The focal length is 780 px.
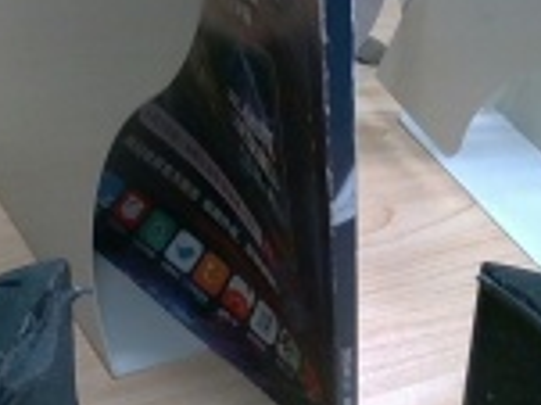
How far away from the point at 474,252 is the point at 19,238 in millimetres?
217

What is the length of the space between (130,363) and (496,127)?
0.316 m

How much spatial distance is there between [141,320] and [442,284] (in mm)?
147

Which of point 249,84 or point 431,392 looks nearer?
point 249,84

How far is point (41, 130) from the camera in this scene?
10.19 inches

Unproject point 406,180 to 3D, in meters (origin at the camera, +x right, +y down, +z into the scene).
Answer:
(0.070, -0.010, 0.418)

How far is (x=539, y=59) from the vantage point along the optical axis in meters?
0.364

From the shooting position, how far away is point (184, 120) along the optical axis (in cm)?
28.8

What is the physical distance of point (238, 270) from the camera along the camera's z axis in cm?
28.0

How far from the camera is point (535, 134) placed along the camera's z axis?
49.2cm

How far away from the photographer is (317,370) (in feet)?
0.802

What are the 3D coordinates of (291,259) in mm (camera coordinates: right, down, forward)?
(6, 17, 224)

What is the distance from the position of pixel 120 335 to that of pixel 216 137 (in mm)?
77

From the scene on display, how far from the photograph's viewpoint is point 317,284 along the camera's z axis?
209 millimetres

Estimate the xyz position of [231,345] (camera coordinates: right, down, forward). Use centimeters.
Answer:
(-1.5, 5.2, 27.9)

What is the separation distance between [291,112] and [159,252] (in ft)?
0.445

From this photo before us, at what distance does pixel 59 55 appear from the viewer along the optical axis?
238 mm

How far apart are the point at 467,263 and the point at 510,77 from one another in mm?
88

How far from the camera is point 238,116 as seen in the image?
22.0 cm
